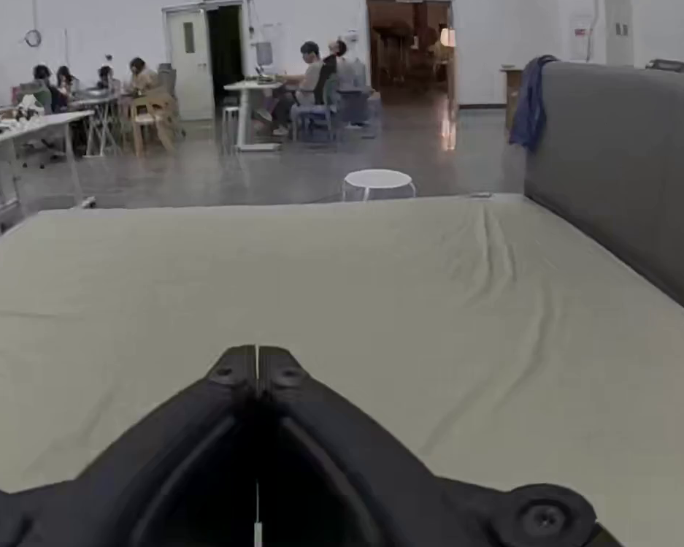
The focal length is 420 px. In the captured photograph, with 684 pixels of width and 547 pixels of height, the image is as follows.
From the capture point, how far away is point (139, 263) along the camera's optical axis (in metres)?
1.06

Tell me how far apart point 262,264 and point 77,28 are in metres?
7.37

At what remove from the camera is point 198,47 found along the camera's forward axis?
5.92 meters

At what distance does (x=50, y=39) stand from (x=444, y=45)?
7.41 m

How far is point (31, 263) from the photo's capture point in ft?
3.31

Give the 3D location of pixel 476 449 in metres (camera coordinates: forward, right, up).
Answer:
(0.587, 0.206, -0.268)

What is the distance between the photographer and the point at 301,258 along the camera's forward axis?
3.665 ft

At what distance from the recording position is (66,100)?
12.627ft

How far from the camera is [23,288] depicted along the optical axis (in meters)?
0.88

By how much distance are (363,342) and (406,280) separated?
0.859 ft

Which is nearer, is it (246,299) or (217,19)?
(246,299)

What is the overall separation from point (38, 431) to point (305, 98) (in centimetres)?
459.5

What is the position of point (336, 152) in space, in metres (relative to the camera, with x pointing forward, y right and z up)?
(4.356, -0.045, 1.286)

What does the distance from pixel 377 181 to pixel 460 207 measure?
54.2cm

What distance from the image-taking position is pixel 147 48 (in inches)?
226.36

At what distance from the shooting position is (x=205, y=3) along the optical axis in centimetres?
553.8

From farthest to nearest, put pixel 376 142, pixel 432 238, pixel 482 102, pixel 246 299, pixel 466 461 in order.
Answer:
pixel 482 102 > pixel 376 142 > pixel 432 238 > pixel 246 299 > pixel 466 461

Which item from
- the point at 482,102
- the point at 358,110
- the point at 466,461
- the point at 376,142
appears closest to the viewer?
the point at 466,461

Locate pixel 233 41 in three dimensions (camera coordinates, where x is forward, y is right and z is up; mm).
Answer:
(6067, -1749, 3899)

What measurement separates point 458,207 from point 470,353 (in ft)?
2.55

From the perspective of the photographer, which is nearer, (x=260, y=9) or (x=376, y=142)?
(x=376, y=142)

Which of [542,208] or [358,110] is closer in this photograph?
[542,208]

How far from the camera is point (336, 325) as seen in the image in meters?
0.87
